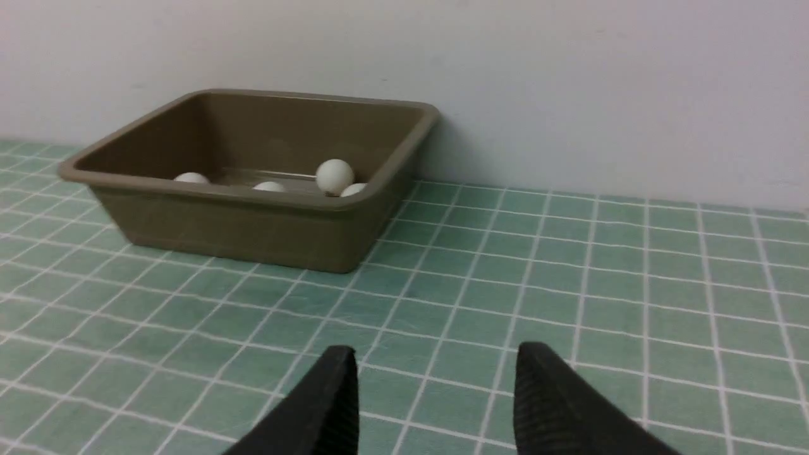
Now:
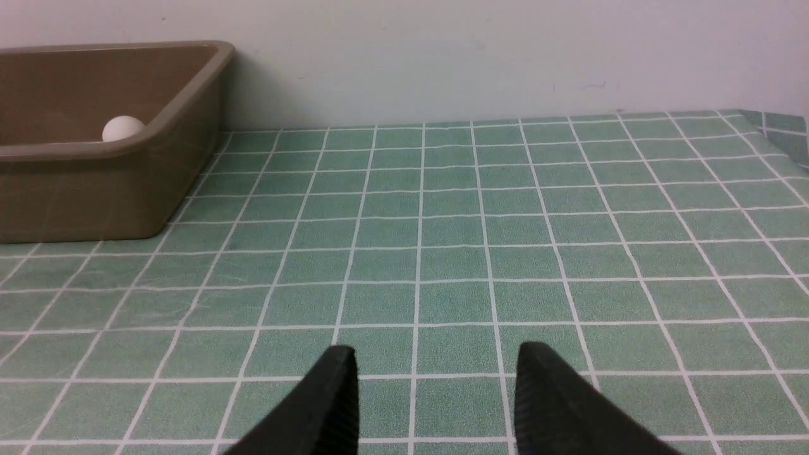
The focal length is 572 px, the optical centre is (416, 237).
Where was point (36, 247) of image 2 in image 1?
[256, 266]
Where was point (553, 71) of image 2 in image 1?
[743, 162]
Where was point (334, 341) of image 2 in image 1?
[489, 405]
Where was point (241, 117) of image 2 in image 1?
[428, 168]
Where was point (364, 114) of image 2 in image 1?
[540, 179]
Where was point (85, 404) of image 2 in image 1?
hidden
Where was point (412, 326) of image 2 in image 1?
hidden
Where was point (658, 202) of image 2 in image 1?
out of view
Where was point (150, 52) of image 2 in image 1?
[363, 108]
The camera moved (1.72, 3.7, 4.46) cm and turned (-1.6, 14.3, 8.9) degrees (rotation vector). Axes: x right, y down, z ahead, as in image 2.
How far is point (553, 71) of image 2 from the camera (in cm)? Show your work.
Match in image 1: (743, 162)
Lens distortion: small
With the camera's turn undone = (743, 162) rotated by (1.6, -14.3, -8.9) degrees = (561, 119)
Disparity in y = 119 - 71 = 48 px
Pixels from centre = 119 - 237 = -118 px
Depth = (focal length · move down - pixels from centre · move ahead) / disparity = (572 · 3.7 - (-118) · 4.46) / 48 = (2116.4 - (-526.28)) / 48 = 2642.68 / 48 = 55.1 cm
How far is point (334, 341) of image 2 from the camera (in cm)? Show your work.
Match in image 1: (489, 405)
Lens distortion: small
With the camera's turn undone = (489, 405) rotated by (1.6, -14.3, -8.9) degrees = (370, 385)
Disparity in y = 385 - 341 = 44 px
Pixels from centre = 385 - 237 = 148 px
Depth = (focal length · move down - pixels from centre · move ahead) / disparity = (572 · 3.7 - 148 · 4.46) / 44 = (2116.4 - 660.08) / 44 = 1456.32 / 44 = 33.1 cm
